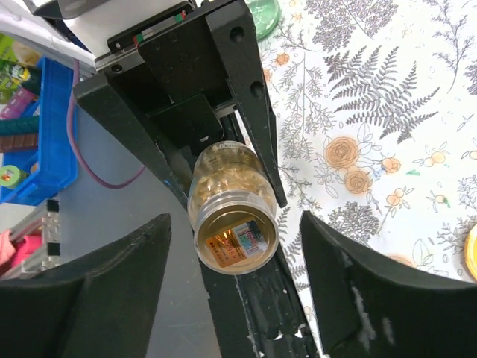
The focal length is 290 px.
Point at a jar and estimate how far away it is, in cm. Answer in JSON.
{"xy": [232, 201], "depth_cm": 14.0}
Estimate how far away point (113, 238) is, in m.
0.556
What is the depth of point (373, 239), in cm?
31.2
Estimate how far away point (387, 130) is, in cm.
32.7
